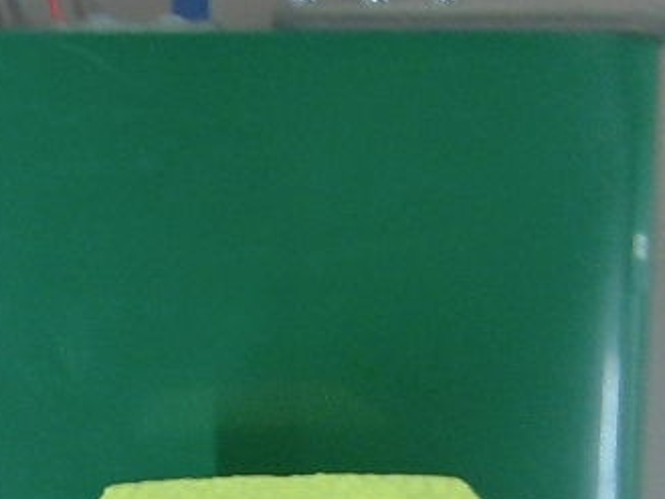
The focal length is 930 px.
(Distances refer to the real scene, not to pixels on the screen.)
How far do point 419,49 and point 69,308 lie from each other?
85 mm

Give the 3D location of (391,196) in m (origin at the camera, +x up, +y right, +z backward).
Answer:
(0.010, 0.011, -0.188)

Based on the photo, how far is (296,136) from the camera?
0.19 metres

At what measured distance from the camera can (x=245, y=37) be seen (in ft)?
0.60

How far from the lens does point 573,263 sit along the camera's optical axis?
0.19 m

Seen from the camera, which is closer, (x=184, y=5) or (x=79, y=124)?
(x=79, y=124)

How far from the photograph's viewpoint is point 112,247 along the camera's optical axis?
181 millimetres

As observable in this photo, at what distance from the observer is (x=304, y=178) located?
0.19 meters

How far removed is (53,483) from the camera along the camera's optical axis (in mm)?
179

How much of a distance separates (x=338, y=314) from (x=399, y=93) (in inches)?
1.75

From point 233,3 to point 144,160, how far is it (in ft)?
0.29

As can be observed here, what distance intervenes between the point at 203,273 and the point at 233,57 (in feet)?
0.14

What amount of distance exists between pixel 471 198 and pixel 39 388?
93 millimetres

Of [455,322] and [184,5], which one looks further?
[184,5]

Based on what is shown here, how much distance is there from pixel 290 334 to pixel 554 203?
0.06 metres

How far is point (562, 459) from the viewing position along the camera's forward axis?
0.19m

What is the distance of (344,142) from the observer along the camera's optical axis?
187mm

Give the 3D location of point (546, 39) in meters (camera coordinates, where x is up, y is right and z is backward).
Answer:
(0.041, 0.041, -0.192)

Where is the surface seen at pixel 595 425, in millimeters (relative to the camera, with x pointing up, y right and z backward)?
(-35, 52, -193)

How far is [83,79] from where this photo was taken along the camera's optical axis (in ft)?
0.59
